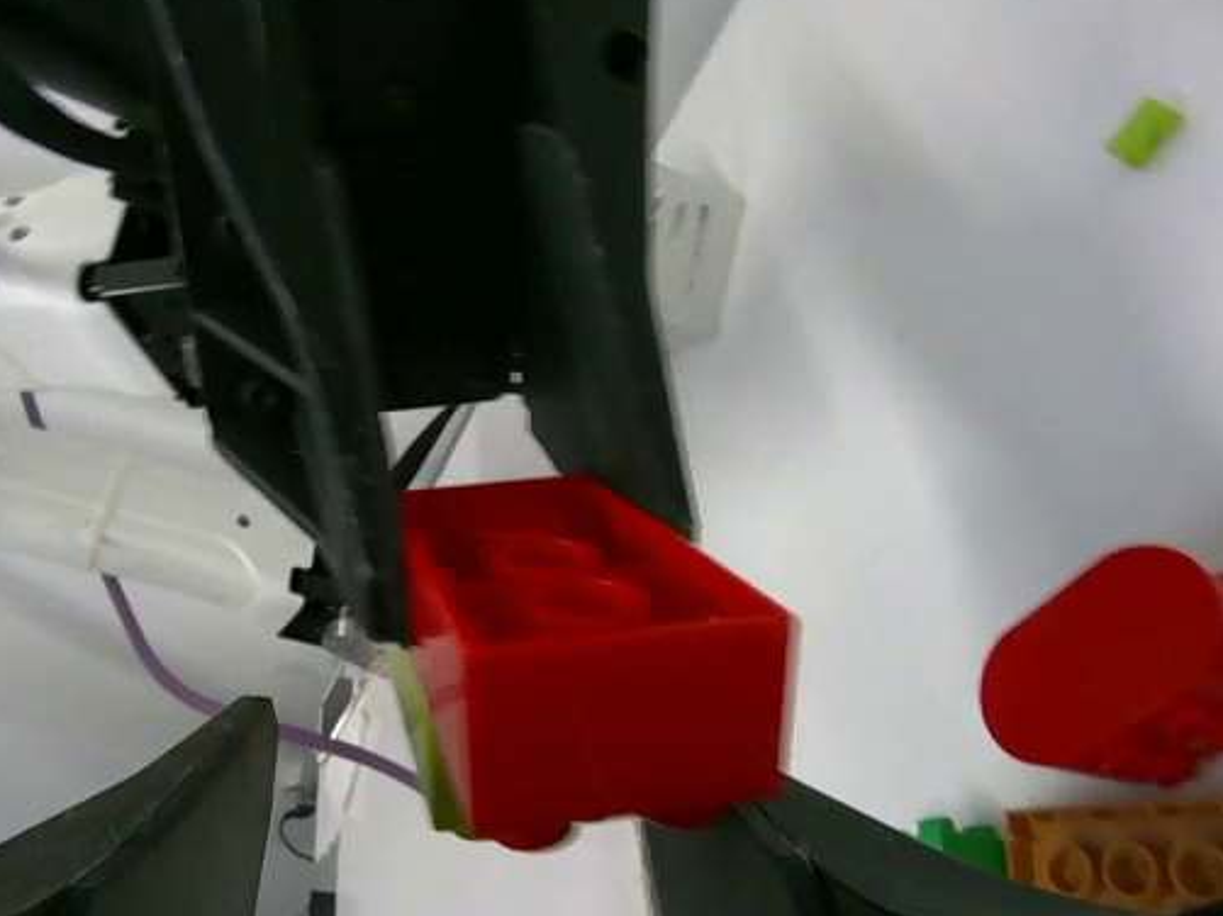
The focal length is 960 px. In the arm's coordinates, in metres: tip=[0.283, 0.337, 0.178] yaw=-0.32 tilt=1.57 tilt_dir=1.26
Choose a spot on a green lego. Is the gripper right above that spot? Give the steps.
Green lego: at (1156, 123)
Spot straight below the gripper: right of the image
Offset right in the image ≈ 0.083 m, after correcting for the viewing angle (in raw pixels, the point is left of the landing spot)
Offset up in the image ≈ 0.187 m
Image right, in the arm's axes = (cos(yaw), sin(yaw)) = (cos(-0.32), sin(-0.32)) = (0.949, -0.315)
Image up, in the arm's axes = (-sin(yaw), cos(yaw)) = (0.315, 0.949)
Move = offset right × image right + offset up × image up = 0.083 × (0.949, -0.315) + 0.187 × (0.315, 0.949) = (0.138, 0.151) m
Target = tip + move = (0.283, 0.337) + (0.138, 0.151) = (0.421, 0.488) m
Distance to move = √(0.138² + 0.151²) = 0.205 m
Lined up (within 0.02 m)? 0.205 ≥ 0.02, so no
